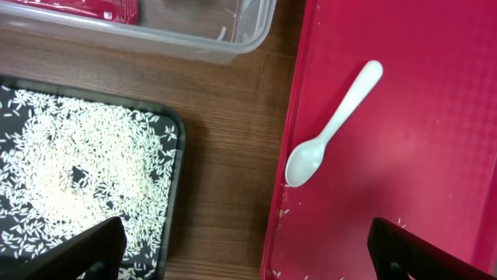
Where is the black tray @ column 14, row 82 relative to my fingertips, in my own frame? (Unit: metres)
Left 0.197 meters, then up 0.023 meters, then forward 0.139 meters
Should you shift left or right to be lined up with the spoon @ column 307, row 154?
Right
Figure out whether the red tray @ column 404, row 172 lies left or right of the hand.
Right
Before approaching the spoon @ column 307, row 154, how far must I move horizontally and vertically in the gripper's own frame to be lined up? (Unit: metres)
Right 0.061 meters, then down 0.055 meters
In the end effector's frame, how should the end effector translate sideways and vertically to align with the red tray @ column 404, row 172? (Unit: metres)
Right 0.182 meters, then down 0.089 meters
